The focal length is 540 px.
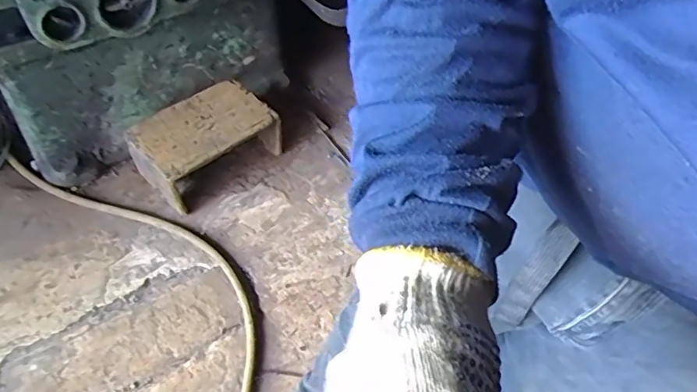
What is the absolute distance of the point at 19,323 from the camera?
1066mm

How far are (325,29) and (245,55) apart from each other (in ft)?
0.721

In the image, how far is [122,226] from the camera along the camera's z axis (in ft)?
3.975

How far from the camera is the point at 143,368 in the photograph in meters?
1.032

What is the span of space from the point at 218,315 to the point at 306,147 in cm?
48.2

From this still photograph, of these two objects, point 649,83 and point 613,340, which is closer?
point 649,83

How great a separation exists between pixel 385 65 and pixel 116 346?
0.992m

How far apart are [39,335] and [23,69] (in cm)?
51.9

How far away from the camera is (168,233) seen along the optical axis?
1200 millimetres

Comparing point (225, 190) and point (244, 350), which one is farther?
point (225, 190)

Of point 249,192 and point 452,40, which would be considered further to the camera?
point 249,192

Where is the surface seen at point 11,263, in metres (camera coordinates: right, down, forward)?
(-0.712, 0.142, 1.136)

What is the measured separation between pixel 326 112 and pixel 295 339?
666 mm

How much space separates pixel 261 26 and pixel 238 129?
0.276 metres

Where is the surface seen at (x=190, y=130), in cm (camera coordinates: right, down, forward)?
(-34.9, -14.4, 119.0)

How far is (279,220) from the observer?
1.240 meters

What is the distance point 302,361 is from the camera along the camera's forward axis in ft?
3.474

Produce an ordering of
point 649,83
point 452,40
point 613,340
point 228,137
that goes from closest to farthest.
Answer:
1. point 649,83
2. point 452,40
3. point 613,340
4. point 228,137

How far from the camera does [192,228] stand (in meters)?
1.204

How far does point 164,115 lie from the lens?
122.0 cm

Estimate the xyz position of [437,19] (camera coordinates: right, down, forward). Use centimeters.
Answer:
(4.3, -8.4, 25.7)

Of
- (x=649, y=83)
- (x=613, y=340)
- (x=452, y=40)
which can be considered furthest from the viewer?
(x=613, y=340)

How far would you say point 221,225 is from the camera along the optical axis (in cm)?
121.9
